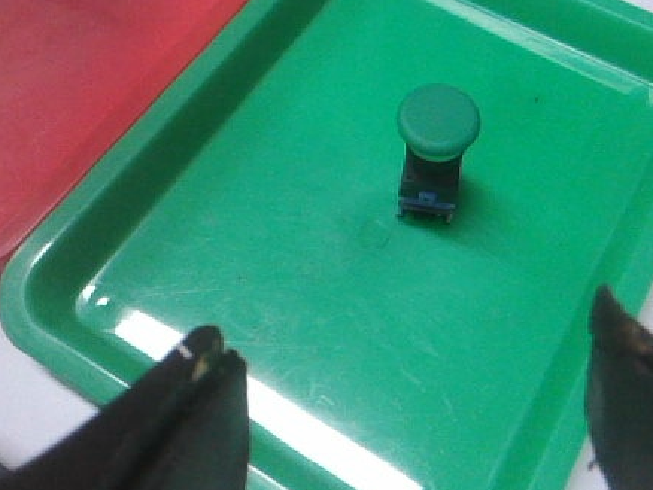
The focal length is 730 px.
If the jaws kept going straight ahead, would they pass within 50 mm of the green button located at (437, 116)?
yes
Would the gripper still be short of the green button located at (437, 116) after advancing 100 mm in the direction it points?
yes
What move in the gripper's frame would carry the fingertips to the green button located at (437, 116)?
13 mm right, 20 mm down, 217 mm forward
